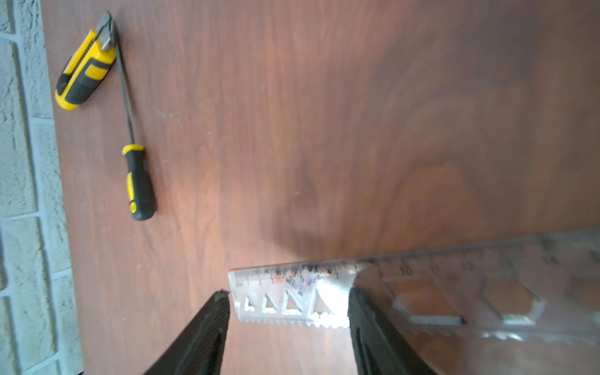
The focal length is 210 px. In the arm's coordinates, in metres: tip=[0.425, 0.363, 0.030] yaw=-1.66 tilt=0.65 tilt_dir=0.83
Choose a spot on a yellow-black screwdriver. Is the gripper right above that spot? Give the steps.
Yellow-black screwdriver: at (138, 181)
Where the gripper would land: (307, 289)
Offset right in the image ≈ -0.155 m
Offset up in the image ≈ 0.045 m
Image right, in the arm's axes = (cos(yaw), sin(yaw)) = (cos(-1.66), sin(-1.66)) = (-0.089, -0.996)
Image up, in the arm's axes = (-sin(yaw), cos(yaw)) = (0.996, -0.089)
Move = offset right · image right + offset up · image up = -0.155 · (-0.089, -0.996) + 0.045 · (0.996, -0.089) = (0.059, 0.150) m
Goal = tip + move = (0.425, 0.363) + (0.059, 0.150) = (0.484, 0.513) m
Length of the move = √(0.059² + 0.150²) = 0.161 m
Lined up (within 0.02 m)? 0.161 ≥ 0.02, so no
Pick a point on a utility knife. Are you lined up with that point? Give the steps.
Utility knife: at (84, 71)
Where the gripper would land: (307, 289)
Offset right in the image ≈ -0.229 m
Offset up in the image ≈ 0.141 m
Image right, in the arm's axes = (cos(yaw), sin(yaw)) = (cos(-1.66), sin(-1.66)) = (-0.089, -0.996)
Image up, in the arm's axes = (-sin(yaw), cos(yaw)) = (0.996, -0.089)
Move = offset right · image right + offset up · image up = -0.229 · (-0.089, -0.996) + 0.141 · (0.996, -0.089) = (0.161, 0.216) m
Goal = tip + move = (0.425, 0.363) + (0.161, 0.216) = (0.586, 0.579) m
Length of the move = √(0.161² + 0.216²) = 0.269 m
Lined up (within 0.02 m)? 0.269 ≥ 0.02, so no
